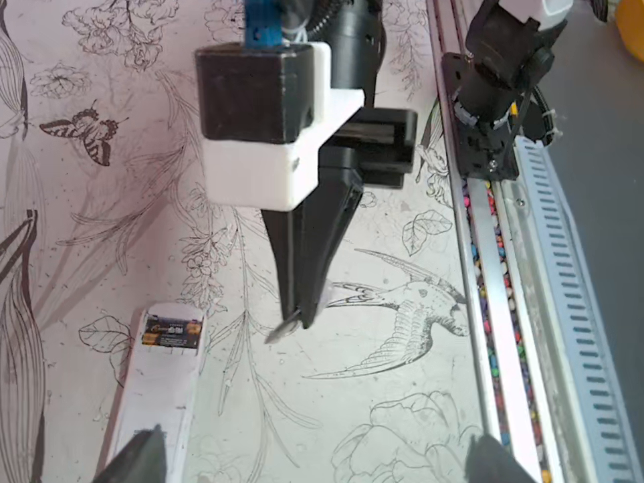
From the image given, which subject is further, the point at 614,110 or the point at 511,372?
the point at 614,110

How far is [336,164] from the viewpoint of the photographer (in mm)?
206

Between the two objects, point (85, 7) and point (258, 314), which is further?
point (85, 7)

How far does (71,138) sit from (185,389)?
28.8cm

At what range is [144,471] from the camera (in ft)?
0.28

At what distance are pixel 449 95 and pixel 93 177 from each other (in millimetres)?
433

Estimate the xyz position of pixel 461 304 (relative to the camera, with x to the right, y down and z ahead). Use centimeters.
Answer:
(13.5, 5.6, 45.0)

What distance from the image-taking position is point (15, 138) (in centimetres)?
46.1

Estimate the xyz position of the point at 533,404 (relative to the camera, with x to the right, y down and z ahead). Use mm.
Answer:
(186, 133, 414)

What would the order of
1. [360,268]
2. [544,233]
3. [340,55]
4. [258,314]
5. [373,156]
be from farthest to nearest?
1. [544,233]
2. [360,268]
3. [258,314]
4. [373,156]
5. [340,55]

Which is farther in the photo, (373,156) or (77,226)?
(77,226)

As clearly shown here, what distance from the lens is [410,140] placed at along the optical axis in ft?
0.69

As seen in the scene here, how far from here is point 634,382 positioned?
434 mm

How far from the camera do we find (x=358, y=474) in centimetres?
36.7

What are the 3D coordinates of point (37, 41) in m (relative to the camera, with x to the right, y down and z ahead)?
(-0.349, -0.230, 0.528)

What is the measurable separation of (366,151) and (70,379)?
0.30 meters

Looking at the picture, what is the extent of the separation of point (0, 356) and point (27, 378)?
1.16 inches

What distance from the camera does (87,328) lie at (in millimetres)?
386

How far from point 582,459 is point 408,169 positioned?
307 mm

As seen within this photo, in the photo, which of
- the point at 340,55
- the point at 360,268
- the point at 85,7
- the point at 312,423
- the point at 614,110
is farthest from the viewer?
the point at 614,110

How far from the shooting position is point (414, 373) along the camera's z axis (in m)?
0.41

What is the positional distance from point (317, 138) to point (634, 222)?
0.52 m

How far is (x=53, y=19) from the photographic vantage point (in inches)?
21.57
